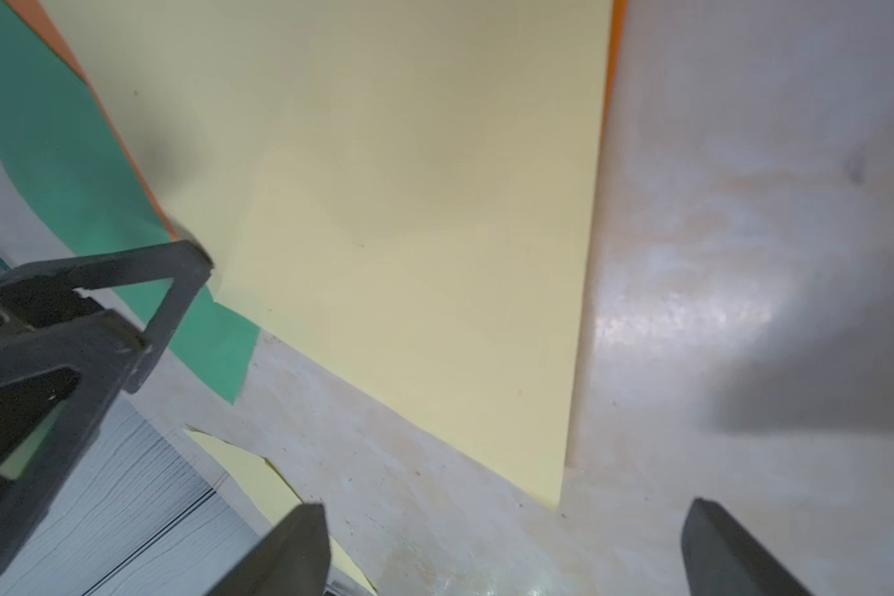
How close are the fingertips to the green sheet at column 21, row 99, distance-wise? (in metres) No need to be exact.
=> 0.29 metres.
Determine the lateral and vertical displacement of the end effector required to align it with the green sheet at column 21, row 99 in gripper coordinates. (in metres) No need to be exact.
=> 0.24 metres left / 0.06 metres up.
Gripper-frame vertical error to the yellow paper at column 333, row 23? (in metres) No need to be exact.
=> 0.09 metres up.
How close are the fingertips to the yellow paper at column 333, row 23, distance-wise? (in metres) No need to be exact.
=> 0.10 metres.
